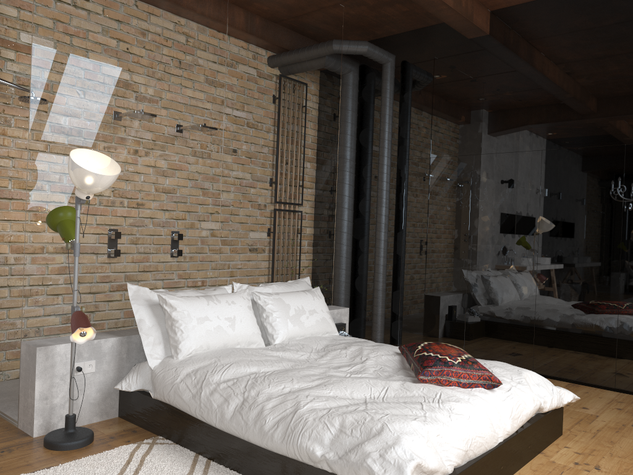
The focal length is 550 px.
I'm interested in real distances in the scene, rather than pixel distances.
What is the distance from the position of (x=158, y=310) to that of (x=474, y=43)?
12.9 feet

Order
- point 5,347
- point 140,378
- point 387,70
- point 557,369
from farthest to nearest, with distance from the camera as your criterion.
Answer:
1. point 387,70
2. point 557,369
3. point 5,347
4. point 140,378

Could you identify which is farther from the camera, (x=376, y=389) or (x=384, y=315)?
(x=384, y=315)

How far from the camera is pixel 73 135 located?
332cm

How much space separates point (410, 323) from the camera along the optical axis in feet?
18.8

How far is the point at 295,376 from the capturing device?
2.92 meters

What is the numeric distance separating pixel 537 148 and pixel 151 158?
3.33 metres

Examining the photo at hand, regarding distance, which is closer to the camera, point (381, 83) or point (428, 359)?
point (428, 359)

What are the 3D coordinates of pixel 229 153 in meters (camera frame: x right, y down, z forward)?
(-0.68, -0.65, 4.24)

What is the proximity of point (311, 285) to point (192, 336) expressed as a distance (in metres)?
1.90

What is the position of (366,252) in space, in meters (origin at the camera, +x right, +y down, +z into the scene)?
(0.56, 0.16, 6.11)

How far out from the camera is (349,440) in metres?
2.28

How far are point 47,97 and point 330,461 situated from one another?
256 centimetres

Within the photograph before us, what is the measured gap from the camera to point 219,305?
351 centimetres

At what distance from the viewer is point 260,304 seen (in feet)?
12.8

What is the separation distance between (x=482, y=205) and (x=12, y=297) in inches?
161

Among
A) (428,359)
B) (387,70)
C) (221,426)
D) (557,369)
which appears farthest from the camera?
(387,70)

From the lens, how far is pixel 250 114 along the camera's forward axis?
14.4ft

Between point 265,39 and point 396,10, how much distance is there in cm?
155

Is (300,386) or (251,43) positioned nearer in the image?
(300,386)

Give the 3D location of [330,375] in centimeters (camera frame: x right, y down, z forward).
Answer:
(8, 76, 302)

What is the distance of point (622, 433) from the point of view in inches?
135

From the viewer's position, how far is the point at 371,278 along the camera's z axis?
606 centimetres
